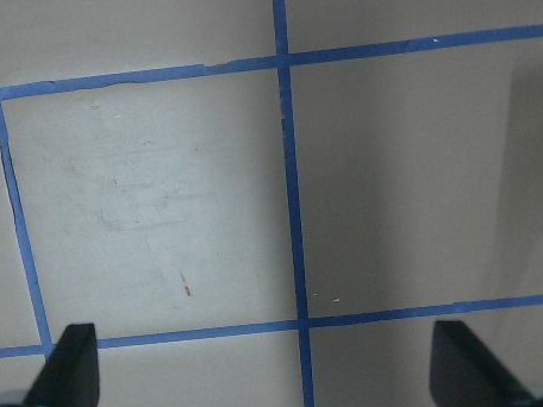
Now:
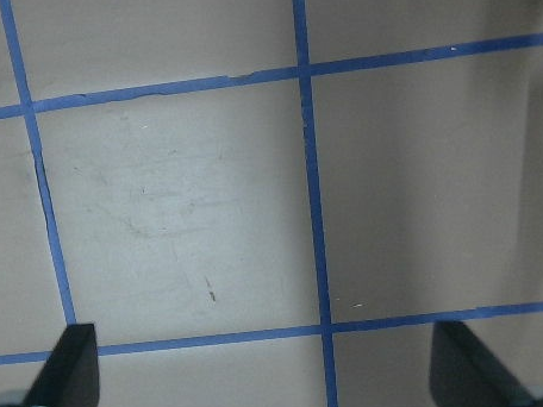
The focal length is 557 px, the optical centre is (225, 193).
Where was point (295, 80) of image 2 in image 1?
[274, 70]
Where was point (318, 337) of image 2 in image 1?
[294, 332]
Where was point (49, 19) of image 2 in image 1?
[15, 2]
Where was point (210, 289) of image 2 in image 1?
[185, 284]
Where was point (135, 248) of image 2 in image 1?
[107, 241]
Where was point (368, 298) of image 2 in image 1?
[345, 293]
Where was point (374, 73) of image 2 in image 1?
[355, 64]
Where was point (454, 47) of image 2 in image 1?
[436, 38]
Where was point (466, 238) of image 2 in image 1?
[444, 233]
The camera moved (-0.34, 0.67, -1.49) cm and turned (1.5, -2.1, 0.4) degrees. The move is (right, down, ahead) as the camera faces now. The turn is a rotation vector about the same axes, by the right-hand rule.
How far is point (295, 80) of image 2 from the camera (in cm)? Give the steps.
Same point in image 1: (274, 70)
Lens distortion: small
Corrected for the turn = (274, 70) rotated by (-1.5, 2.1, -0.4) degrees = (294, 84)
Shift in y = 84 - 80 = 4 px, too small to triangulate
Depth ≈ 46.7 cm
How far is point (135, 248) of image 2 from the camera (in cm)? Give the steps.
Same point in image 1: (107, 241)
Lens distortion: small
Corrected for the turn = (107, 241) rotated by (-1.5, 2.1, -0.4) degrees = (128, 256)
Shift in y = 256 - 248 = 8 px, too small to triangulate
Depth ≈ 50.8 cm
